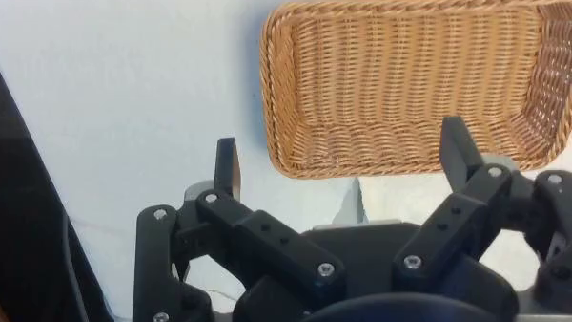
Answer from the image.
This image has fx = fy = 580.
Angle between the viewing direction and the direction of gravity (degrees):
40 deg
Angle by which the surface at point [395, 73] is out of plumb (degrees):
88 deg
